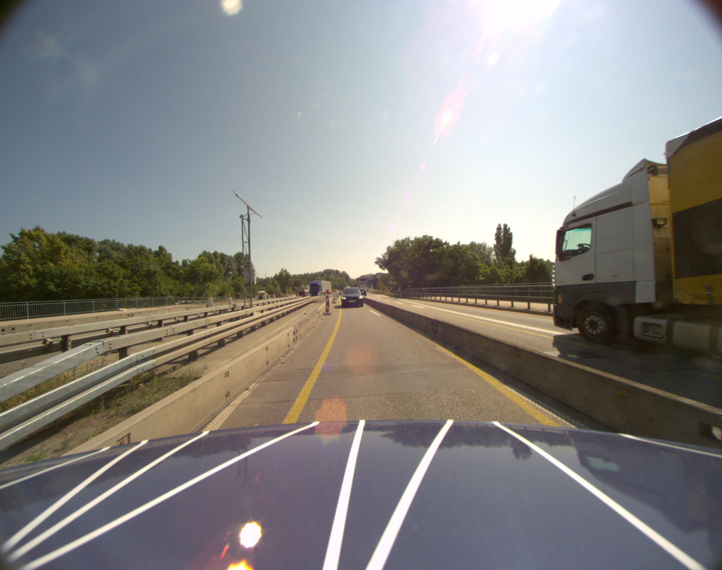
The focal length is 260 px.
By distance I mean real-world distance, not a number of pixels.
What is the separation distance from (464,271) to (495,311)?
22.3 meters

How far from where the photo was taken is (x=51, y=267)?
89.0ft

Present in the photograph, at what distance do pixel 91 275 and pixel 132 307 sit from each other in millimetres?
6699

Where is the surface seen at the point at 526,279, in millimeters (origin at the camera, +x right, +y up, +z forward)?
(22734, 775, 35562)

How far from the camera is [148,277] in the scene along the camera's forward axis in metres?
33.5

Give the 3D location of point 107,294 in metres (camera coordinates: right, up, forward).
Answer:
(-26.67, -1.00, 27.64)

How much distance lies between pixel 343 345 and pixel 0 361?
6.45 metres

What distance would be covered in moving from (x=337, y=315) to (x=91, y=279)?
30.9 meters

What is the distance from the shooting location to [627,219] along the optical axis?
522cm

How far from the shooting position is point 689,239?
427cm

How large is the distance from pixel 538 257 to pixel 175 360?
43.5 m

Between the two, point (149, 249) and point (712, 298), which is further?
point (149, 249)

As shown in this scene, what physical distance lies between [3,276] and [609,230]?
5076 centimetres

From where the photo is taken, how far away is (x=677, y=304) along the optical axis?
14.5 feet

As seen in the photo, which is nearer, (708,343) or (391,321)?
(708,343)

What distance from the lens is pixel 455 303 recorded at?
66.8 feet

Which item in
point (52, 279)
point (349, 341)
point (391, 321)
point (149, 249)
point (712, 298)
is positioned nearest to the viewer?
point (712, 298)

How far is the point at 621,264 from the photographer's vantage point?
534 centimetres

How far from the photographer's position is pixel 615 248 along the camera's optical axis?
541 cm

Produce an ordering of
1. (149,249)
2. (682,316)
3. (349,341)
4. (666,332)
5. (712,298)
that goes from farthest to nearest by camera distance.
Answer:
(149,249) → (349,341) → (682,316) → (666,332) → (712,298)

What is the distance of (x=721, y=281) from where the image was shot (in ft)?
12.8

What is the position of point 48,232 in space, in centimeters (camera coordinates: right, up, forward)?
(-3767, 632, 3188)

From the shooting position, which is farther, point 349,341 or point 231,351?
point 349,341
